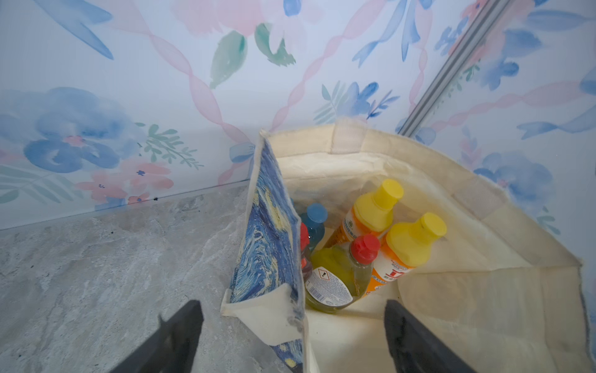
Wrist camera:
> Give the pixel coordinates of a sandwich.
not in this picture
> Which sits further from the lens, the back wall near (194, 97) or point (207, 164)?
point (207, 164)
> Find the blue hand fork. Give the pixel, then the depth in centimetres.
no blue hand fork in view
